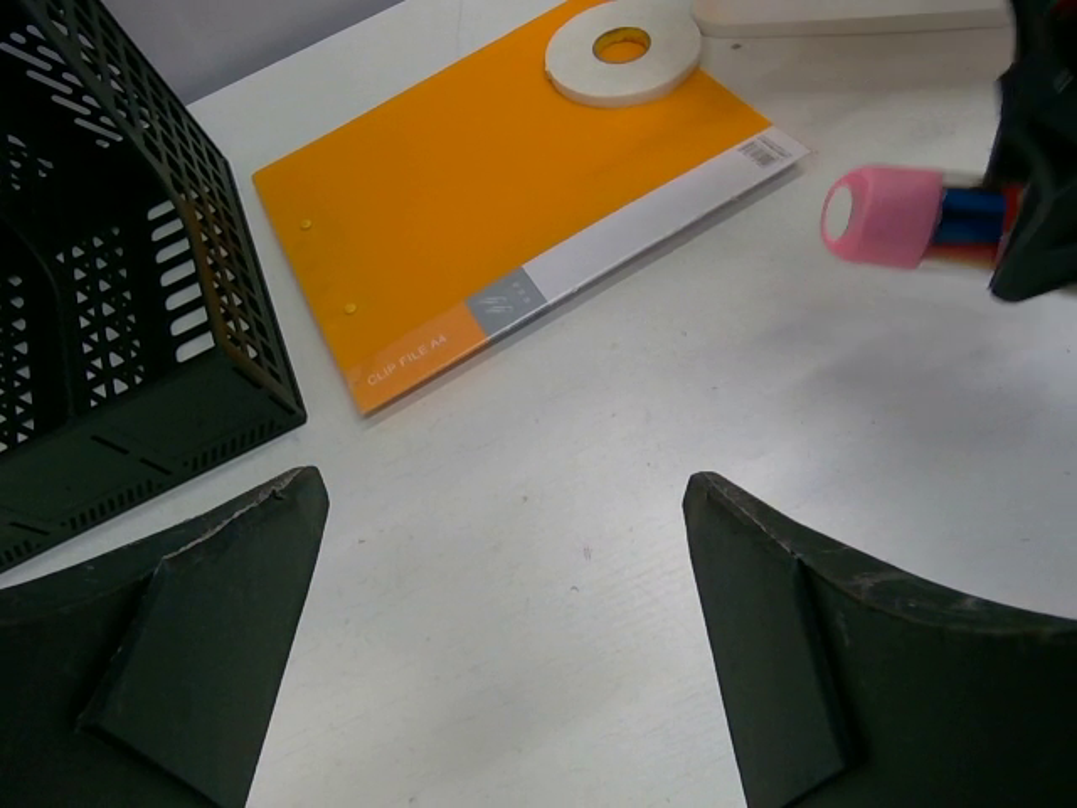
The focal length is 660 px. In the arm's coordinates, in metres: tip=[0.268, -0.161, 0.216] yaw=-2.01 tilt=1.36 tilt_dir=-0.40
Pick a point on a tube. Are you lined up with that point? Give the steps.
Tube: pixel (884, 216)
Going straight down, the gripper lands at: (584, 627)
Offset right in the picture ≈ 0.141 m
Offset up in the picture ≈ 0.145 m
Picture right, in the arm's axes = (cos(yaw), sin(yaw)) = (cos(-2.01), sin(-2.01)) = (-0.425, -0.905)
Picture up, in the arm's axes = (-sin(yaw), cos(yaw)) = (0.905, -0.425)
Move = offset right × picture right + offset up × picture up = 0.141 × (-0.425, -0.905) + 0.145 × (0.905, -0.425) = (0.071, -0.189) m
Goal = tip + move = (0.268, -0.161) + (0.071, -0.189) = (0.339, -0.350) m
Distance to move = √(0.071² + (-0.189)²) = 0.202 m
Lined up (within 0.02 m)? 0.202 ≥ 0.02, so no
